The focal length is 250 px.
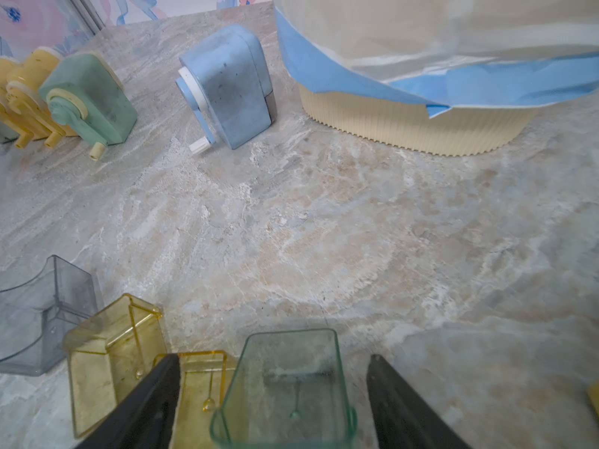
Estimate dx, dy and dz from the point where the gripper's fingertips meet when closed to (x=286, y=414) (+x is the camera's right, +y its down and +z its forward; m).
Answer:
(0.000, 0.047, 0.044)

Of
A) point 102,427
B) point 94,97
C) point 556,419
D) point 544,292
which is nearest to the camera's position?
point 102,427

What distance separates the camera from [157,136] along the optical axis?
300 millimetres

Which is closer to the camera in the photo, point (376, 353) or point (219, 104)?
point (376, 353)

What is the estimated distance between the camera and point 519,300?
0.155m

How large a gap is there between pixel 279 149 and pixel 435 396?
212mm

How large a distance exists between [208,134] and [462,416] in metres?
0.269

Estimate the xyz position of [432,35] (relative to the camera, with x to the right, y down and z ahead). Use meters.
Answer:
(0.064, -0.086, 0.130)

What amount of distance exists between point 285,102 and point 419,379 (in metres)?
0.268

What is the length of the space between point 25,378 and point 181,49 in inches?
18.81

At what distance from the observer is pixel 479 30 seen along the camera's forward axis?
128 millimetres

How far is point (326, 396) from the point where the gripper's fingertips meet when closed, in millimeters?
63

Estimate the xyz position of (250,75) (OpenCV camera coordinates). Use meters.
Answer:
(-0.044, -0.123, 0.220)

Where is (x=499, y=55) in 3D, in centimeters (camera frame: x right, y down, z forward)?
(10.1, -8.1, 13.9)

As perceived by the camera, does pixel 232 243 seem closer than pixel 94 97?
Yes

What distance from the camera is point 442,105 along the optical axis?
14.8cm

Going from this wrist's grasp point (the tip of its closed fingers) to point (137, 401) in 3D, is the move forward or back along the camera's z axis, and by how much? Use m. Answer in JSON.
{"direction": "back", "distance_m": 0.028}

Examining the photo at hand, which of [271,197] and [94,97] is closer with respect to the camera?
[271,197]

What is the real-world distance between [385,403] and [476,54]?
6.25 inches

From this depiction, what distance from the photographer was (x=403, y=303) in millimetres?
162

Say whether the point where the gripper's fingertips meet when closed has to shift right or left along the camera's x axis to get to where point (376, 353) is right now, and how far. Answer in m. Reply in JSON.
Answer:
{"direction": "right", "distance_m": 0.051}

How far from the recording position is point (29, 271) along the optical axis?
221 mm

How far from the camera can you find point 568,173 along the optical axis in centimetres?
19.1

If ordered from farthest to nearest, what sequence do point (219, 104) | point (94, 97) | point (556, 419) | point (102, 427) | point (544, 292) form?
point (94, 97) → point (219, 104) → point (544, 292) → point (556, 419) → point (102, 427)

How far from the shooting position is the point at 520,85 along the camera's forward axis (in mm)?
145

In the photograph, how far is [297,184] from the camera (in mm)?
224

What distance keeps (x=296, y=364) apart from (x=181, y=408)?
0.073m
